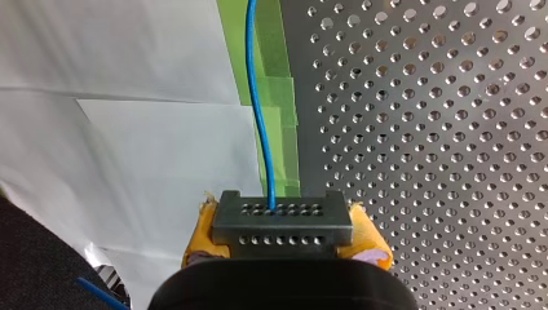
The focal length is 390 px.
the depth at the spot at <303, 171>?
38.0 centimetres
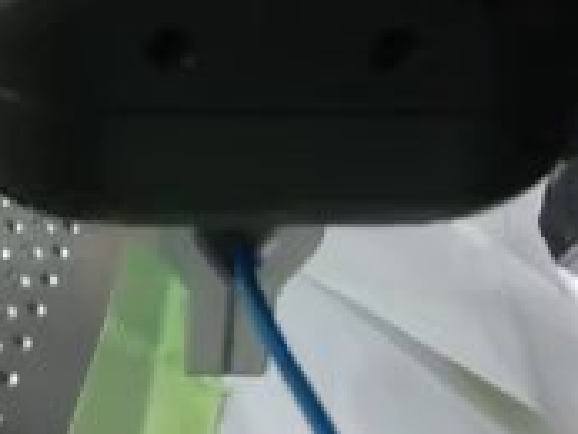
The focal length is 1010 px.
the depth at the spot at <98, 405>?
32.7 centimetres
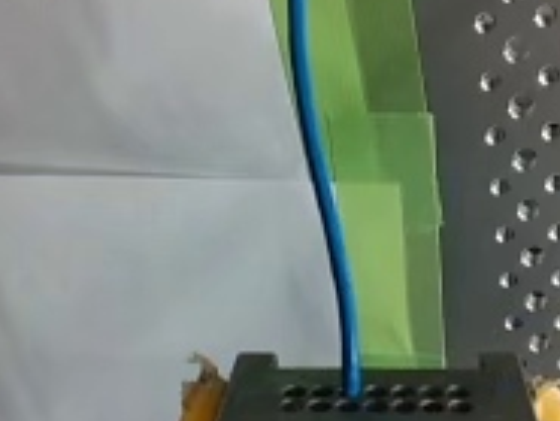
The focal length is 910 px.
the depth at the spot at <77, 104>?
38.4 centimetres
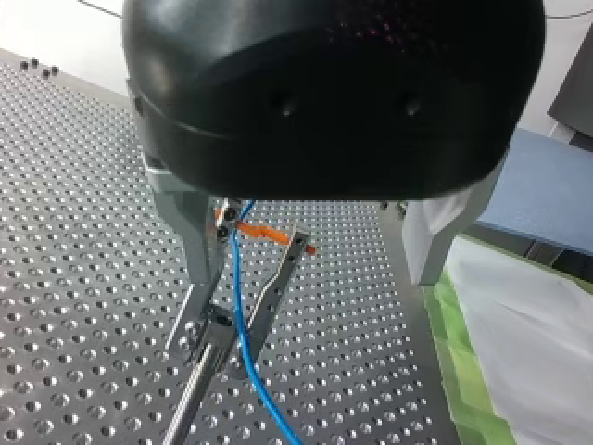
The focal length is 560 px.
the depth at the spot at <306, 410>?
36.7 centimetres
